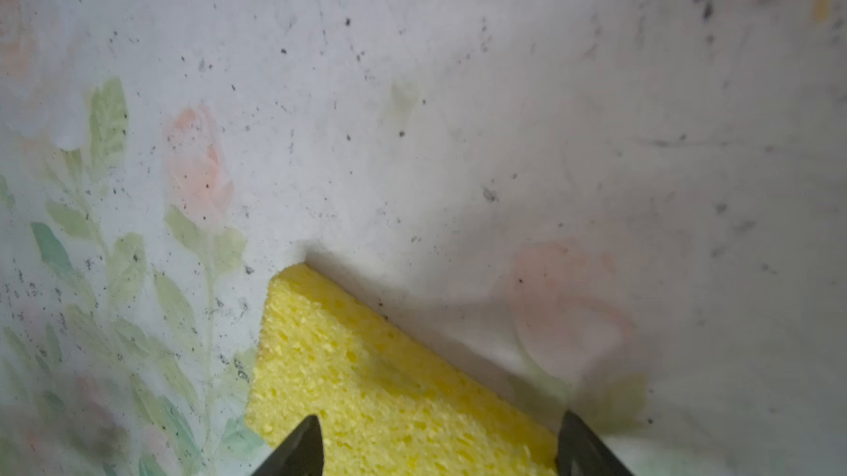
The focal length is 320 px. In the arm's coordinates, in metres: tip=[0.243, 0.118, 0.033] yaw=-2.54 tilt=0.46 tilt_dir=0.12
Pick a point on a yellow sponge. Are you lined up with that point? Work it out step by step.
Yellow sponge: at (430, 449)
Where the gripper would land: (442, 420)
Error right in the picture ≈ -0.004 m
Error up in the picture ≈ -0.011 m
Picture right, in the arm's axes = (cos(yaw), sin(yaw)) = (cos(-2.54), sin(-2.54)) = (-0.824, -0.566)
Picture up, in the arm's axes = (-sin(yaw), cos(yaw)) = (0.566, -0.824)
Move = error right × picture right + error up × picture up = -0.004 × (-0.824, -0.566) + (-0.011) × (0.566, -0.824) = (-0.003, 0.011) m
New position = tip + move = (0.243, 0.118) + (-0.003, 0.011) = (0.240, 0.129) m
Distance to move = √((-0.003)² + 0.011²) = 0.011 m
Lined up (within 0.02 m)? 0.011 < 0.02, so yes
